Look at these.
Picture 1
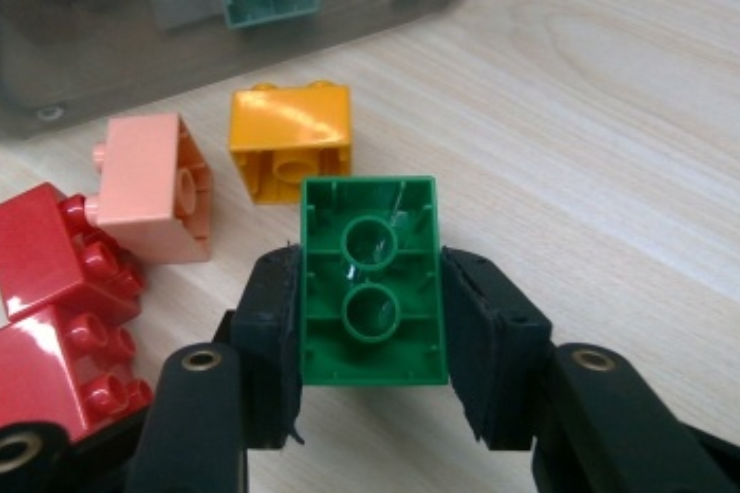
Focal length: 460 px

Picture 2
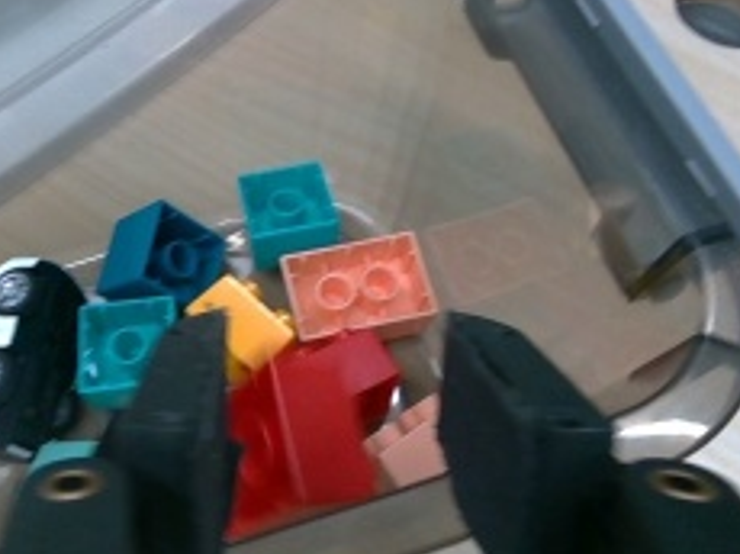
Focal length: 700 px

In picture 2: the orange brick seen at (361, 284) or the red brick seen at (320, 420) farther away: orange brick
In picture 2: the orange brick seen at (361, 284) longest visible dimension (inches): 1.9
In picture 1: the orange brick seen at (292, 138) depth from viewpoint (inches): 4.6
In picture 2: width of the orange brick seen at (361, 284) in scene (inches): 1.3
